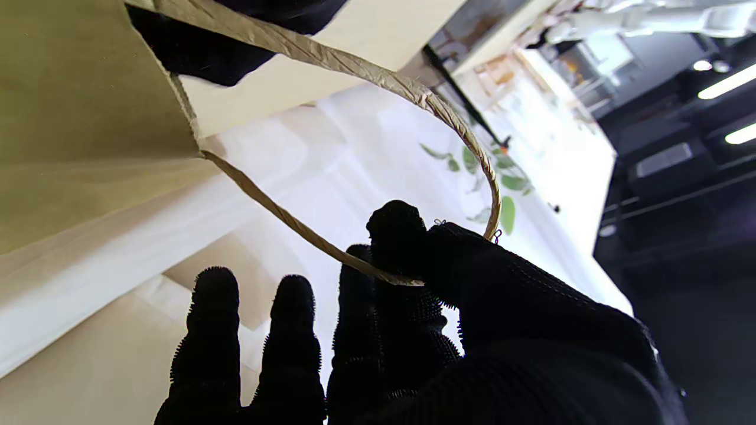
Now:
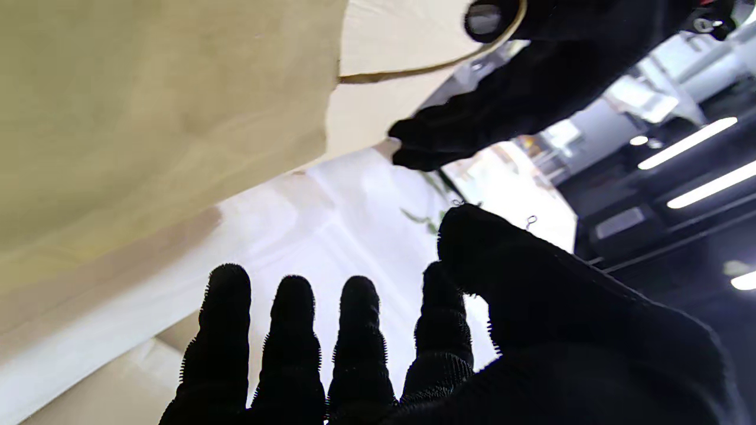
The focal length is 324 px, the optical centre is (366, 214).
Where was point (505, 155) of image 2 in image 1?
[543, 83]
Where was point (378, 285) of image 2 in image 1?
hidden
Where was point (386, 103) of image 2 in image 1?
[403, 19]
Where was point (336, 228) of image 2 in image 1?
[348, 165]
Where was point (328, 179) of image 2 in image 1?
[340, 112]
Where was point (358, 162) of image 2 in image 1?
[373, 92]
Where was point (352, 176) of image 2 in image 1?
[367, 109]
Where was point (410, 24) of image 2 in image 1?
out of view
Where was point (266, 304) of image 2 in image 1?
[275, 242]
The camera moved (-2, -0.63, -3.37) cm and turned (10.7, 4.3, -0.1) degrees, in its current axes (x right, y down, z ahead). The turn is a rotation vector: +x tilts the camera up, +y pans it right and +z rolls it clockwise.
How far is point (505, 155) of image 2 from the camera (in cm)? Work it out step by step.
Match in image 1: (543, 83)
Lens distortion: small
With the camera's turn undone = (543, 83) rotated by (-10.7, -4.3, 0.1) degrees = (504, 153)
Shift in y = 153 - 155 = -2 px, too small to triangulate
Estimated depth ~ 203.4 cm
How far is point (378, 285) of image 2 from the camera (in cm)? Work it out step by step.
Match in image 1: hidden, so can't triangulate
Estimated depth ~ 66.0 cm
